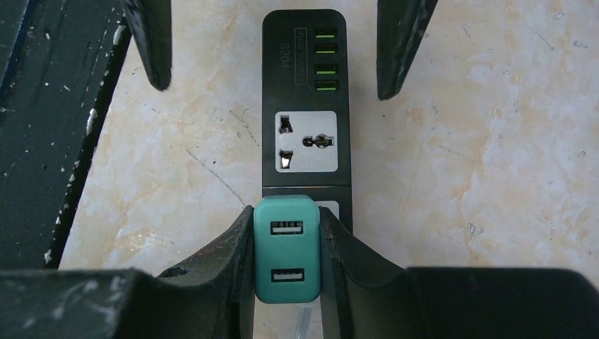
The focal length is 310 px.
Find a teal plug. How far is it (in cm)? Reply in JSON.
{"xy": [285, 213], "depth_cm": 11.6}
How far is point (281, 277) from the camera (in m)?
0.114
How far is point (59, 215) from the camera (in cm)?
20.4
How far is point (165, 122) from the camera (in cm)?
21.0
